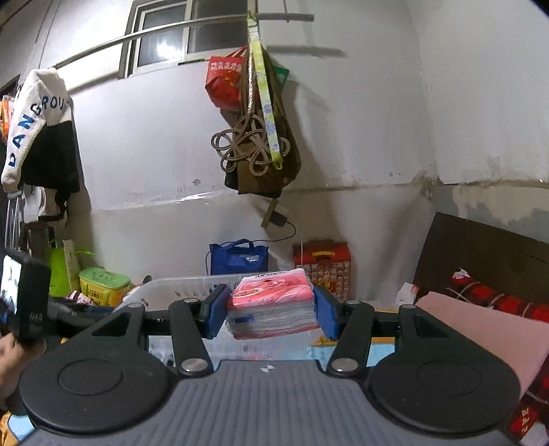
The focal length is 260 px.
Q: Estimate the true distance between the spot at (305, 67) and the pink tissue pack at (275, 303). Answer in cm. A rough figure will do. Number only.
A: 120
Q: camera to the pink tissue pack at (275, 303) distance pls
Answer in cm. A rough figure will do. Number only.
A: 12
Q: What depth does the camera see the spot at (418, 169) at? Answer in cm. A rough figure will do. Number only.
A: 110
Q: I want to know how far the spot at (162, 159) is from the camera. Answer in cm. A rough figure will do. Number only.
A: 108
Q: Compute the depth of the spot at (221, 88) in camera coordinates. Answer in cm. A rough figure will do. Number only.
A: 85
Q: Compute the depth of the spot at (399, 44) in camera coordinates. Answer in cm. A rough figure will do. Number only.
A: 98
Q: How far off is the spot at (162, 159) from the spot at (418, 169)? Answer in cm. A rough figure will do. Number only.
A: 123
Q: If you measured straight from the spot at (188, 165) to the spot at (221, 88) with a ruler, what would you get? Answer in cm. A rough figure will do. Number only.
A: 38
